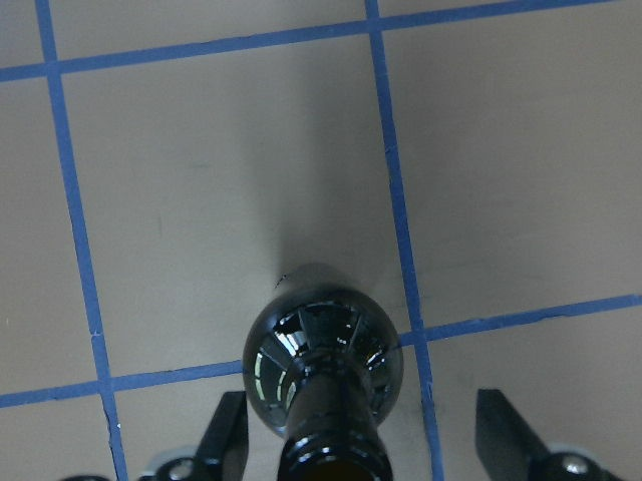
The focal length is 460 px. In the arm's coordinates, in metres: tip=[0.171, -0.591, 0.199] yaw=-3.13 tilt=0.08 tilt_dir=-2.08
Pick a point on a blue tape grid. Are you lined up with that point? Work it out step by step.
Blue tape grid: pixel (375, 24)
Going straight down, the gripper lands at: (359, 408)
Error right in the picture: about 0.036 m
Error up in the picture: about 0.216 m
Picture right, in the arm's axes = (cos(yaw), sin(yaw)) = (cos(-3.13), sin(-3.13)) = (-1.000, -0.012)
Picture up, in the arm's axes = (-sin(yaw), cos(yaw)) = (0.012, -1.000)
Move = error right * picture right + error up * picture up = 0.036 * (-1.000, -0.012) + 0.216 * (0.012, -1.000) = (-0.033, -0.216) m
Goal = tip + move = (0.171, -0.591) + (-0.033, -0.216) = (0.138, -0.807) m
Length of the move = sqrt((-0.033)^2 + (-0.216)^2) = 0.219 m
Lined up (within 0.02 m)? 0.219 >= 0.02, so no
